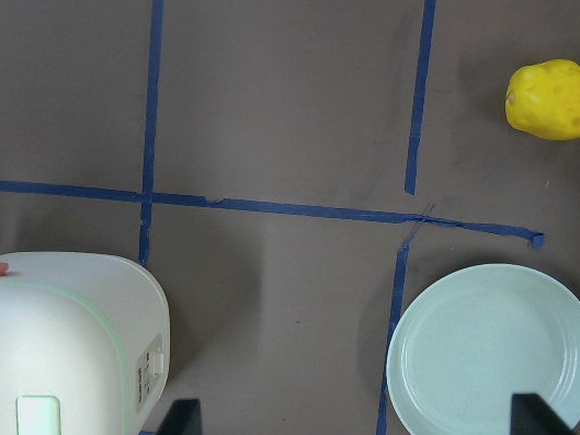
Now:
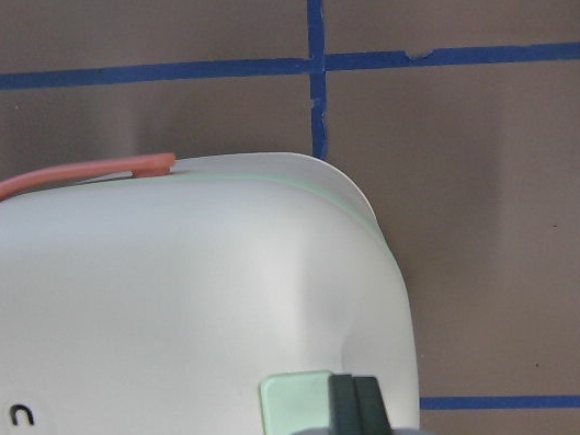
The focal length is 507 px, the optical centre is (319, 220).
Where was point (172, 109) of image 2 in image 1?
[46, 213]
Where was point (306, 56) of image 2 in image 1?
[140, 191]
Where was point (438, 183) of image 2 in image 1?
[221, 284]
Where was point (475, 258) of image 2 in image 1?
[244, 338]
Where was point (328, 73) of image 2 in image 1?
[153, 204]
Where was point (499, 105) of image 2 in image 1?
[264, 239]
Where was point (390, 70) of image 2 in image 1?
[195, 208]
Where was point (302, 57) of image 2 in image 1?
[137, 191]
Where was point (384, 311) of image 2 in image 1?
[100, 368]
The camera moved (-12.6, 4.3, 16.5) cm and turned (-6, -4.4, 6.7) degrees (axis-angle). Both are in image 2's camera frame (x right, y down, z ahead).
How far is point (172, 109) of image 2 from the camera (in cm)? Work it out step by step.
Same point in image 1: (46, 213)
Lens distortion: small
With the camera's turn undone = (46, 213) rotated by (6, 4.4, -6.7) degrees = (91, 190)
Shift in x = 91 - 172 = -81 px
Pixels from centre = 91 - 319 = -228 px
Depth = (focal length · move right - pixels from centre · move ahead) / shift = (507 · (-12.6) - (-228) · 16.5) / (-81) = (-6388.2 - (-3762)) / (-81) = -2626.2 / (-81) = 32.4 cm
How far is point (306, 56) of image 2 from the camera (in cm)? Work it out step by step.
Same point in image 1: (140, 191)
Lens distortion: small
With the camera's turn undone = (140, 191) rotated by (6, 4.4, -6.7) degrees = (176, 157)
Shift in x = 176 - 306 = -130 px
Pixels from centre = 176 - 319 = -143 px
Depth = (focal length · move right - pixels from centre · move ahead) / shift = (507 · (-12.6) - (-143) · 16.5) / (-130) = (-6388.2 - (-2359.5)) / (-130) = -4028.7 / (-130) = 31.0 cm
